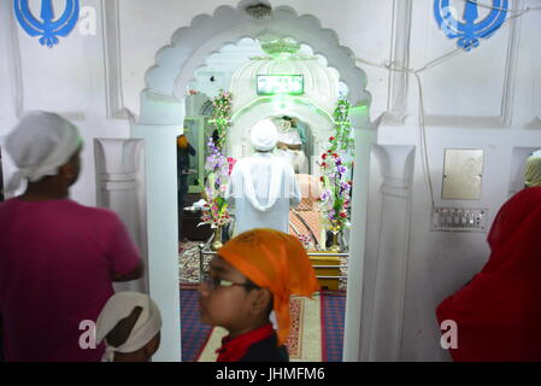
| camera depth of the eyeglasses at <223, 282> | 1.4 m |
| the flower garland at <218, 165> z distance from camera | 4.4 m |
| sensor-to-surface at <63, 326> distance | 1.4 m |
